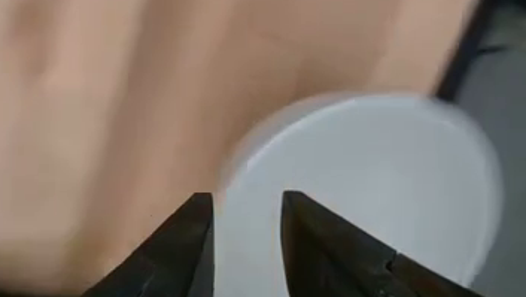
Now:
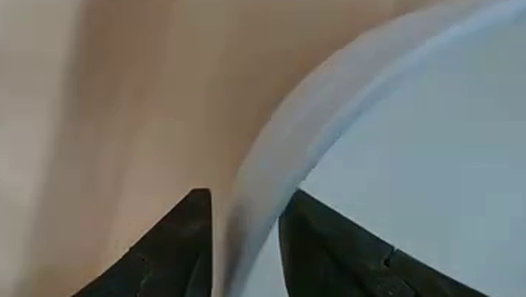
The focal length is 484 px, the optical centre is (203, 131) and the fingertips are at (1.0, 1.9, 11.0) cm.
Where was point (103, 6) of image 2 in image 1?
[137, 72]
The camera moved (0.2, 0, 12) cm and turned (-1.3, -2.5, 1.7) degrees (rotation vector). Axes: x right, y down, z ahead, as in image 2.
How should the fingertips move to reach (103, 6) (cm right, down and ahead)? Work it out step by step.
In image 1: (137, 72)
Lens distortion: small
With the camera's turn undone = (137, 72) rotated by (1.3, 2.5, -1.7) degrees = (156, 63)
Parallax in y = 63 - 6 = 57 px
Pixels from centre = 63 - 131 = -68 px
Depth = (focal length * move down - pixels from centre * move ahead) / parallax = (484 * 0 - (-68) * 12) / 57 = (0 - (-816)) / 57 = 816 / 57 = 14.3 cm
Right of the camera = (x - centre x) * depth / focal length = (103 - 203) * 14.3 / 484 = -3.0 cm
Down from the camera = (y - centre y) * depth / focal length = (6 - 131) * 14.3 / 484 = -3.7 cm
From the fingertips = (right, down, depth) - fingertips = (-3.0, -3.7, 14.3) - (1.0, 1.9, 11.0) = (-4.0, -5.6, 3.3) cm
Would the fingertips close on that exact spot? no
